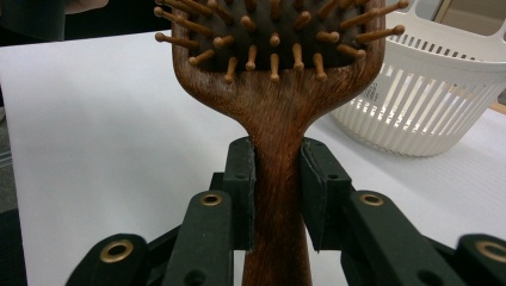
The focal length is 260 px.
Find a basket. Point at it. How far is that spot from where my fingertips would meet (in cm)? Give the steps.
Where the fingertips would meet: pixel (273, 157), depth ≈ 11.2 cm
Basket: pixel (436, 86), depth ≈ 20.7 cm
Ahead = object depth - fingertip depth = 20.7 - 11.2 = 9.5 cm
Right of the fingertips ≈ 13.9 cm
Down from the fingertips ≈ -5.2 cm
Straight-line distance = sqrt(ahead^2 + right^2 + down^2) = sqrt(9.5^2 + 13.9^2 + (-5.2)^2) = 17.6 cm
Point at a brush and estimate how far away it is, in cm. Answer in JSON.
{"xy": [278, 57], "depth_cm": 7.7}
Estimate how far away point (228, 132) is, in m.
0.264
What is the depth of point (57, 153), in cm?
22.2
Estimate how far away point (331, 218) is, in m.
0.066
